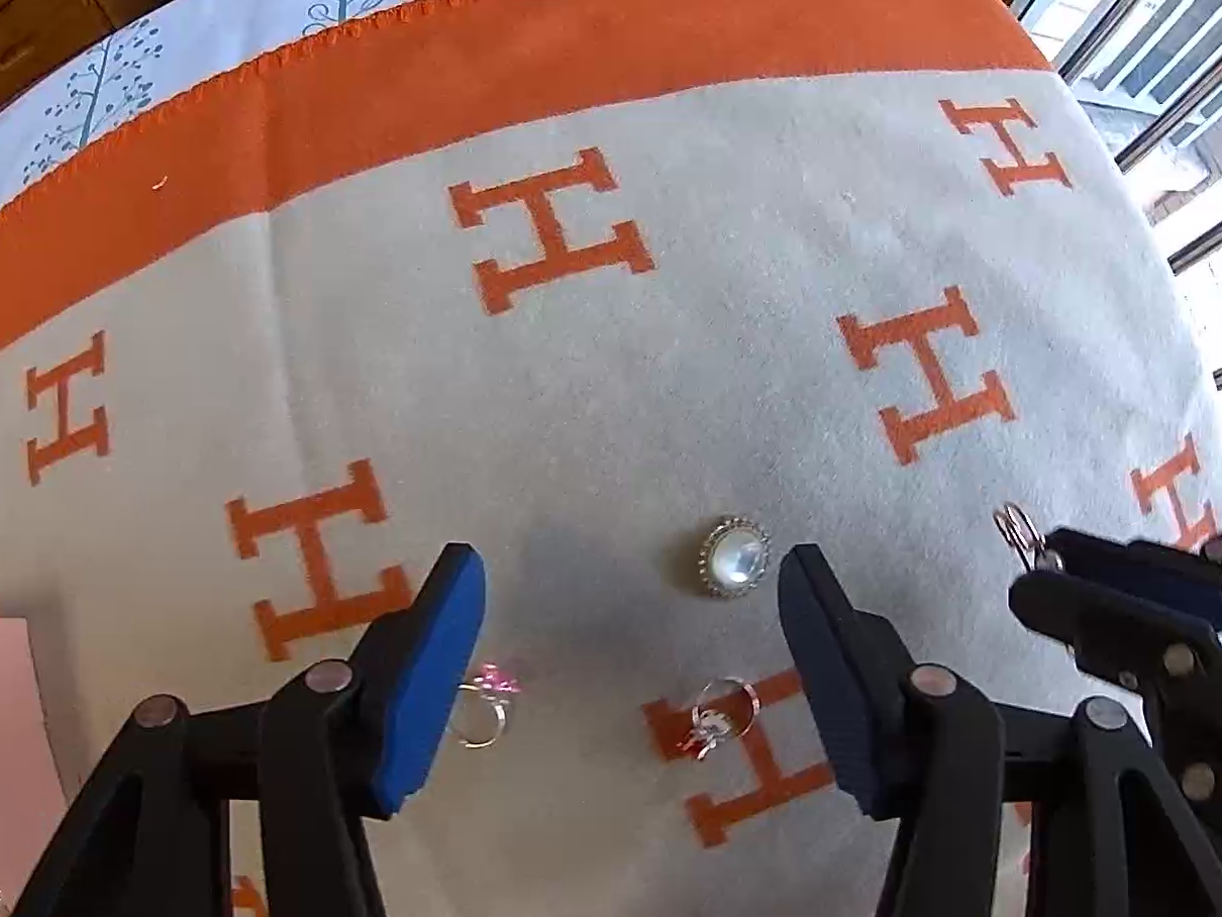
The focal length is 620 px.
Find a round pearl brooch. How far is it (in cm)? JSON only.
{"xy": [734, 558], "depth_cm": 14.5}
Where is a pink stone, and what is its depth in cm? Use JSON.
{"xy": [487, 703], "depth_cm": 13.4}
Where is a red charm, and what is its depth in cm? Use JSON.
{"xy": [714, 718], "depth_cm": 13.6}
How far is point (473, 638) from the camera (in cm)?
10.5
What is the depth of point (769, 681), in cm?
13.9
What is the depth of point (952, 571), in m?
0.148
